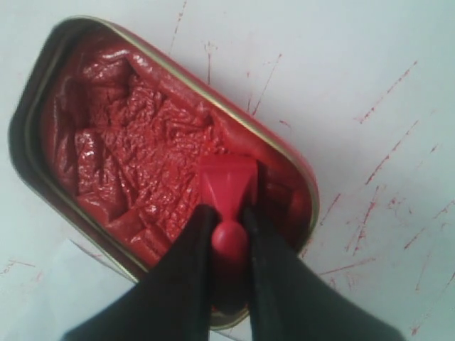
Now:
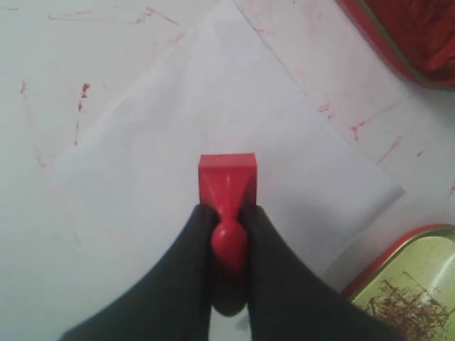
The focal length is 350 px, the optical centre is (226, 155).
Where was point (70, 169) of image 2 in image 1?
out of view
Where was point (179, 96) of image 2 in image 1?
[50, 319]
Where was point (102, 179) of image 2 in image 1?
out of view
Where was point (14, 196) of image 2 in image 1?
out of view
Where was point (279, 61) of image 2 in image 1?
[121, 274]
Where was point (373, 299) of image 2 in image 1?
out of view
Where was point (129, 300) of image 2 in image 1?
on the gripper
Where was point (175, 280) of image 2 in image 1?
on the gripper
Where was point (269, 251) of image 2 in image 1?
on the gripper
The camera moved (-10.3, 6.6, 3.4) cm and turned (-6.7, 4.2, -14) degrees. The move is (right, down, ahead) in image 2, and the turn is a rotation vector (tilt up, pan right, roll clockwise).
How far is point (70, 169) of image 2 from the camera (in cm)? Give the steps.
Same point in image 1: out of view, so can't triangulate
Estimated depth ≈ 16.4 cm
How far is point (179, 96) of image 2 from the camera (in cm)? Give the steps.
Same point in image 1: (50, 319)
Lens distortion: small
With the camera's turn undone = (50, 319) rotated by (6.7, -4.2, 14) degrees = (-6, 228)
Disparity in x = -6 - 179 = -185 px
Pixels from centre = -6 - 226 = -232 px
Depth = (focal length · move right - pixels from centre · move ahead) / disparity = (350 · (-10.3) - (-232) · 3.4) / (-185) = (-3605 - (-788.8)) / (-185) = -2816.2 / (-185) = 15.2 cm
